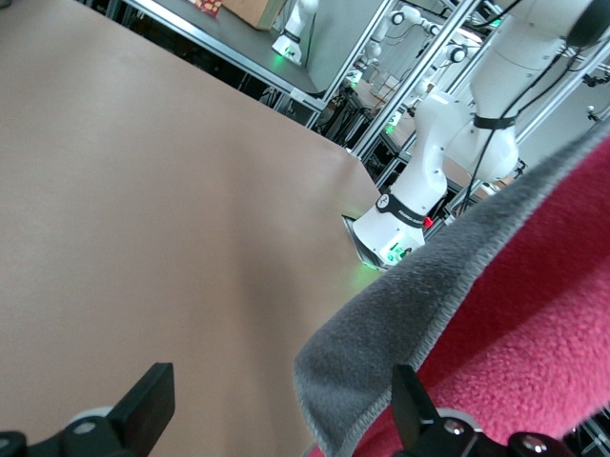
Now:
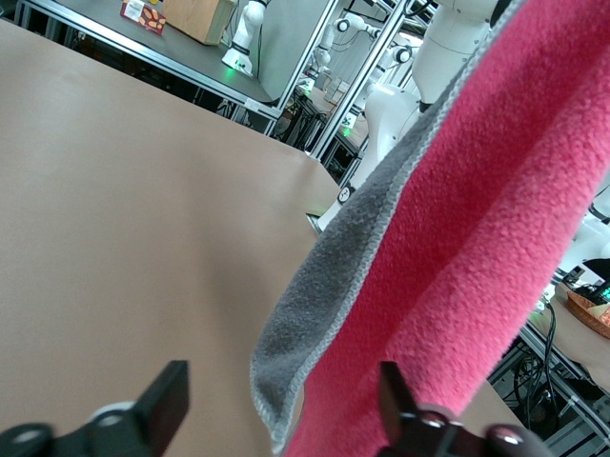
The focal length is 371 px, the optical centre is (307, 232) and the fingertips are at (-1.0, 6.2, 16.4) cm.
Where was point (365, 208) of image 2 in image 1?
[431, 281]
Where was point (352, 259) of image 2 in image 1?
[414, 323]
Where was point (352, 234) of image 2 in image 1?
[414, 299]
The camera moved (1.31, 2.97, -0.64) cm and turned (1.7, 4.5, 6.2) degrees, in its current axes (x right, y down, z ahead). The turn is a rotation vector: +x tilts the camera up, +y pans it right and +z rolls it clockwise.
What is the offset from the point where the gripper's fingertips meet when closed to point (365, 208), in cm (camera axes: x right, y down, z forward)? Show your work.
In image 1: (431, 281)
Lens distortion: small
With the camera's turn undone = (431, 281) rotated by (-1.7, -4.5, -6.2) degrees = (405, 279)
Disparity in y = 279 − 208 = 71 px
Pixels from centre = 279 − 232 = 47 px
Depth = (focal length × move down − pixels from centre × move ahead) / disparity = (371 × 2.97 − 47 × (-0.64)) / 71 = (1101.87 − (-30.08)) / 71 = 1131.95 / 71 = 15.9 cm
Right of the camera = (x − centre x) × depth / focal length = (365 − 307) × 15.9 / 371 = 2.5 cm
Down from the camera = (y − centre y) × depth / focal length = (208 − 232) × 15.9 / 371 = -1.0 cm
From the fingertips = (right, down, depth) − fingertips = (2.5, -1.0, 15.9) − (-1.0, 6.2, 16.4) = (3.5, -7.2, -0.5) cm
Between the fingers? no
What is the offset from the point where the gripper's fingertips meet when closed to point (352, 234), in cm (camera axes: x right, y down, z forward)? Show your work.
In image 1: (414, 299)
Lens distortion: small
With the camera's turn undone = (414, 299) rotated by (-1.7, -4.5, -6.2) degrees = (391, 299)
Disparity in y = 299 − 234 = 65 px
Pixels from centre = 299 − 232 = 67 px
Depth = (focal length × move down − pixels from centre × move ahead) / disparity = (371 × 2.97 − 67 × (-0.64)) / 65 = (1101.87 − (-42.88)) / 65 = 1144.75 / 65 = 17.6 cm
Right of the camera = (x − centre x) × depth / focal length = (352 − 307) × 17.6 / 371 = 2.1 cm
Down from the camera = (y − centre y) × depth / focal length = (234 − 232) × 17.6 / 371 = 0.1 cm
From the fingertips = (right, down, depth) − fingertips = (2.1, 0.1, 17.6) − (-1.0, 6.2, 16.4) = (3.1, -6.1, 1.2) cm
Between the fingers? no
